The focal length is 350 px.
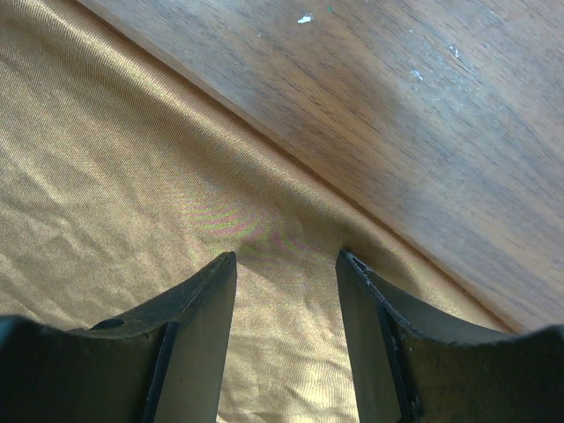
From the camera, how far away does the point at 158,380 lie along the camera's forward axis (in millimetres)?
63

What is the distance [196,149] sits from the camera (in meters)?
0.136

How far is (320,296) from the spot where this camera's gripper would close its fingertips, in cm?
3.0

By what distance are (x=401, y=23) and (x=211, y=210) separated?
9.9 cm

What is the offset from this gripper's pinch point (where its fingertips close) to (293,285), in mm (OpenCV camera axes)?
(4, 14, 14)

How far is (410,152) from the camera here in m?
0.128

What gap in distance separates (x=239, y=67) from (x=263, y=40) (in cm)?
1.2

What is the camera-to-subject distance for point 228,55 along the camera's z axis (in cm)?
11.9

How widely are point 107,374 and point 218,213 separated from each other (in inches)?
3.99

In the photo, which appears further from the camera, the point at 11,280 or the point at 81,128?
the point at 11,280

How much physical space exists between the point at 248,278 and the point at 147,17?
112 millimetres

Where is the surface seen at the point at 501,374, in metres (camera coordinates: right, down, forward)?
(0.025, 0.019, 0.041)

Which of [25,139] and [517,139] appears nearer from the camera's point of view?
[517,139]

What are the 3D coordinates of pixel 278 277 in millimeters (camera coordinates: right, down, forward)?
(-5, 28, 162)

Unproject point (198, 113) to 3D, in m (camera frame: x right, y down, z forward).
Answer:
(-0.034, -0.039, 0.129)

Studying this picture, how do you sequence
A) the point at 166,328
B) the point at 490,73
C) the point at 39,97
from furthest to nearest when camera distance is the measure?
1. the point at 39,97
2. the point at 490,73
3. the point at 166,328

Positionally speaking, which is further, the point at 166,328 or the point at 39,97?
the point at 39,97

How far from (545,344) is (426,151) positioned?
103mm

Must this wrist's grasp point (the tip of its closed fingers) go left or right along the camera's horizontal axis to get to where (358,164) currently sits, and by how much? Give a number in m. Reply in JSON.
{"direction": "right", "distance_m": 0.028}

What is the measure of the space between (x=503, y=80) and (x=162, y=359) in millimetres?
128

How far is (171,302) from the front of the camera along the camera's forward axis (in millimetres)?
89

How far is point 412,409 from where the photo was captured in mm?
67

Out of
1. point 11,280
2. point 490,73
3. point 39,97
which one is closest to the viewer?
point 490,73

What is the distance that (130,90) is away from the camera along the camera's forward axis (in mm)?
127

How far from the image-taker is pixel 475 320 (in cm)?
16.0

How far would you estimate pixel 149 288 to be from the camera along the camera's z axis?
17.5 cm

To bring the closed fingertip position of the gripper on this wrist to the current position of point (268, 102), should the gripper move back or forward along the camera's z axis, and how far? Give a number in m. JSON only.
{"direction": "back", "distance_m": 0.024}
